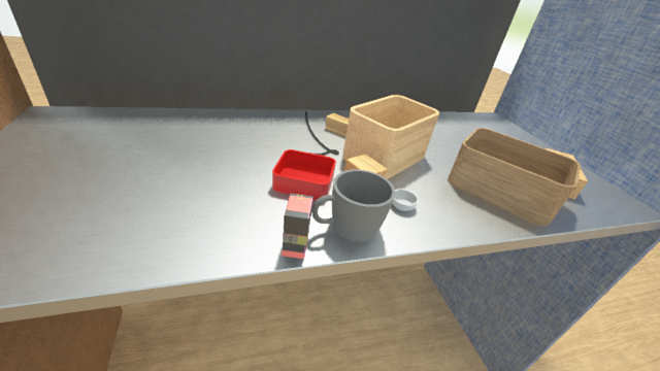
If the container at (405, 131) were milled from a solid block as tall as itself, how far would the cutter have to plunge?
About 10.9 centimetres.
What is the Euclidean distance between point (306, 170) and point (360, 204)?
About 23.1 centimetres.
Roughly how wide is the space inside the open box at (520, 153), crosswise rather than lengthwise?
About 13.9 centimetres.
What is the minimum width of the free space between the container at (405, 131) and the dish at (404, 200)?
About 6.1 centimetres.
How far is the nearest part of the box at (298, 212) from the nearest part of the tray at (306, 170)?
About 9.6 centimetres.
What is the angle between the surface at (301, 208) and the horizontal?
About 0 deg.
